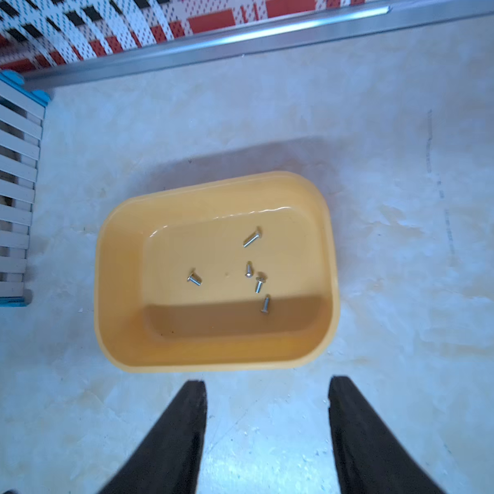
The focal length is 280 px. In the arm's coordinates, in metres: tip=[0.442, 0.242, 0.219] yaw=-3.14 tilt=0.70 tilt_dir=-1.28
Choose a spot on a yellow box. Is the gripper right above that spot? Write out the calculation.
Yellow box: at (169, 325)
Going straight down, the gripper lands at: (305, 343)
Offset right in the picture: about -0.166 m
Offset up in the picture: about 0.007 m
Picture right, in the arm's axes = (cos(yaw), sin(yaw)) = (cos(-3.14), sin(-3.14)) = (-1.000, -0.002)
Picture up, in the arm's axes = (-sin(yaw), cos(yaw)) = (0.002, -1.000)
Move = offset right * picture right + offset up * picture up = -0.166 * (-1.000, -0.002) + 0.007 * (0.002, -1.000) = (0.166, -0.007) m
Goal = tip + move = (0.442, 0.242) + (0.166, -0.007) = (0.608, 0.235) m
Distance to move = sqrt(0.166^2 + (-0.007)^2) = 0.166 m
Lined up (within 0.02 m)? 0.166 >= 0.02, so no
